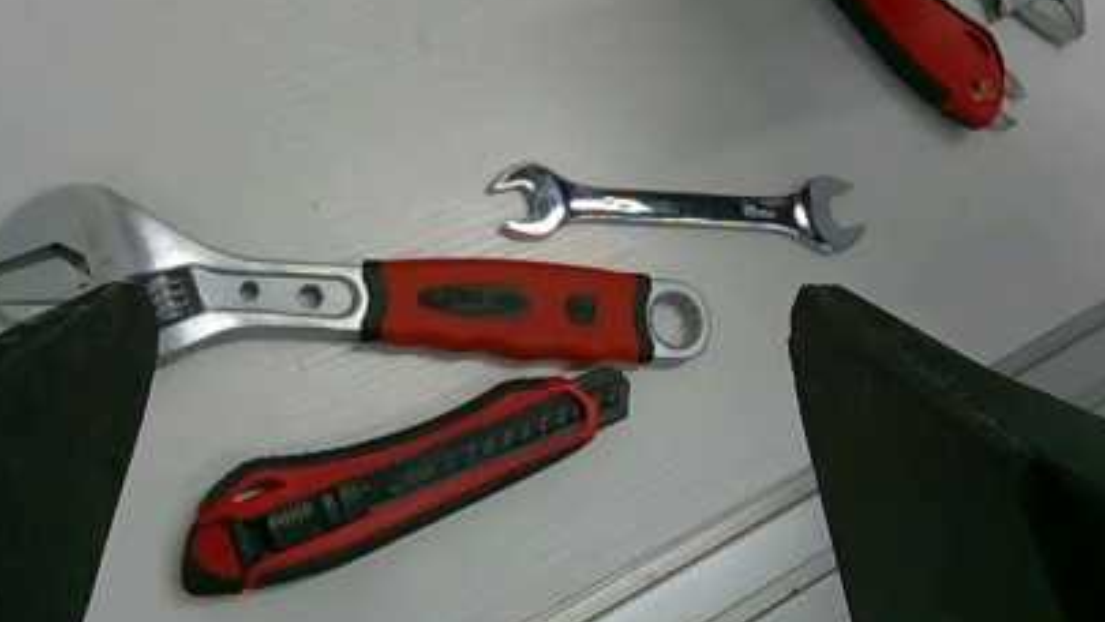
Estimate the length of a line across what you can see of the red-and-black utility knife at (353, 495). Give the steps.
Real size ≈ 15.1 cm
Endpoints: (186, 547), (624, 412)
Size in pixels = sqrt((624 - 186)^2 + (547 - 412)^2) = 458 px
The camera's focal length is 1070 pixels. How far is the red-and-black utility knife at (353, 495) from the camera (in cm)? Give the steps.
Depth = focal length * real size / size in pixels = 1070 * 15.1 / 458 = 35.3 cm
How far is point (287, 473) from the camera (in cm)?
33.6
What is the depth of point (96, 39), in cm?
37.5
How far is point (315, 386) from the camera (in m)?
0.36
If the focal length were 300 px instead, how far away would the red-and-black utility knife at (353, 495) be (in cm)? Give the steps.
Depth = focal length * real size / size in pixels = 300 * 15.1 / 458 = 9.9 cm
